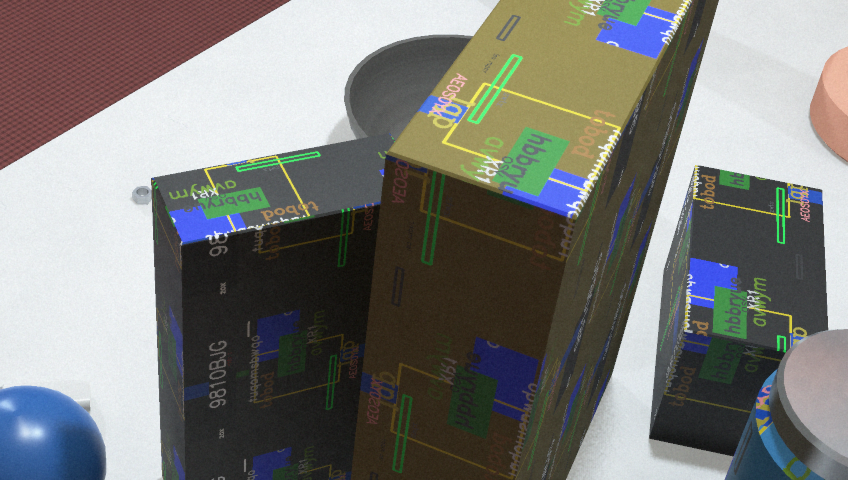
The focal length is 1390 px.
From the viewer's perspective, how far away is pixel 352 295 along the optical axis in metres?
0.54

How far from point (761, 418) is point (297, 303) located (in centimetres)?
17.9

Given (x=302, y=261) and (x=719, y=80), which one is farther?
(x=719, y=80)

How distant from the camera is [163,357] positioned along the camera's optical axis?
559 mm

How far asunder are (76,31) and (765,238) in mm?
1715

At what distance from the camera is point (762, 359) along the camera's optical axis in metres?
0.62

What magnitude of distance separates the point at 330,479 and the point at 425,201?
0.26m

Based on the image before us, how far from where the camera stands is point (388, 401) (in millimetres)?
445

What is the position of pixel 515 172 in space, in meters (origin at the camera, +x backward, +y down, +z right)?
(-0.380, -0.018, 0.025)

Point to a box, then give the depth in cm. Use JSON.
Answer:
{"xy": [734, 302], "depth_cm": 63.6}

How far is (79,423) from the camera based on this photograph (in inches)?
22.42

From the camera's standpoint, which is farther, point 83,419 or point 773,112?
point 773,112

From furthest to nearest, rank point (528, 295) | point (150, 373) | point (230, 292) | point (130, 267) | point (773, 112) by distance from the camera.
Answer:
point (773, 112)
point (130, 267)
point (150, 373)
point (230, 292)
point (528, 295)

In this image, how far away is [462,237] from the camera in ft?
1.28

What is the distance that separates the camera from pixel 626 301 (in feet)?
2.06

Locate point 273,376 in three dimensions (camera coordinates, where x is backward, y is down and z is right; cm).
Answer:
(-54.9, 5.4, -5.9)

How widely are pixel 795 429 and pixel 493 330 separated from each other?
0.494 ft

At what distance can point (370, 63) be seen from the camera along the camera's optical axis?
2.625ft
